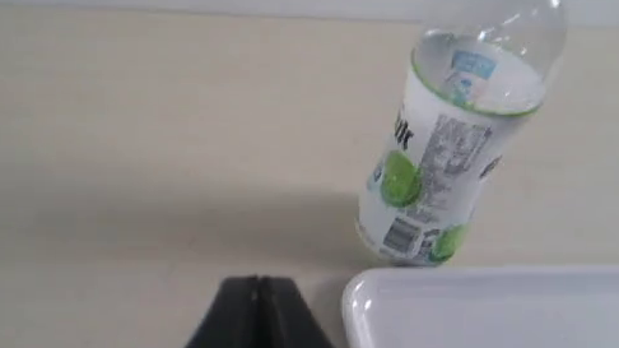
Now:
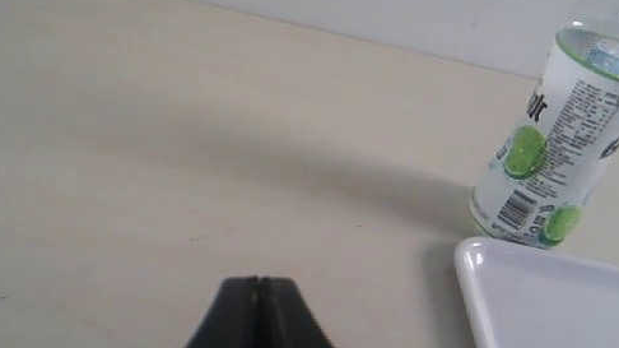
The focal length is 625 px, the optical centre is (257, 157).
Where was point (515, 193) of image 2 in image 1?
[396, 220]
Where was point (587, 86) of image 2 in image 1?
[451, 119]
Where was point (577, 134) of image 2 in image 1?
[449, 163]
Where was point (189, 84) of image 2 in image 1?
[26, 137]
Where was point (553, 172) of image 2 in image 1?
[431, 199]
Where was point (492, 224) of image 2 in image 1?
[379, 250]
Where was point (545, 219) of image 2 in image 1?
[432, 243]
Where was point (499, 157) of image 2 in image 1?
[376, 178]
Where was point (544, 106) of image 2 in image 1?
[410, 135]
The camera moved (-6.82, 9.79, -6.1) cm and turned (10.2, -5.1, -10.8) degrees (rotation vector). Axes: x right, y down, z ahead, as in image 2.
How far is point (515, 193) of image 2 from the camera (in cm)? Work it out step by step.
In image 1: (396, 220)
Lens distortion: small
Without the rotation = (396, 220) rotated by (-10.2, 5.1, 10.8) degrees = (436, 371)
Shift in y = 371 - 193 = 178 px
Pixels from centre = 371 - 157 = 214 px
Depth = (focal length * move down - pixels from centre * move ahead) / shift = (625 * 9.79 - 214 * (-6.1)) / 178 = (6118.75 - (-1305.4)) / 178 = 7424.15 / 178 = 41.7 cm
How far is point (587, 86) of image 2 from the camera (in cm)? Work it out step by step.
In image 1: (451, 119)
Lens distortion: small
Without the rotation = (451, 119) rotated by (-10.2, 5.1, 10.8) degrees = (509, 275)
Shift in y = 275 - 86 = 189 px
Pixels from centre = 275 - 157 = 118 px
Depth = (focal length * move down - pixels from centre * move ahead) / shift = (625 * 9.79 - 118 * (-6.1)) / 189 = (6118.75 - (-719.8)) / 189 = 6838.55 / 189 = 36.2 cm
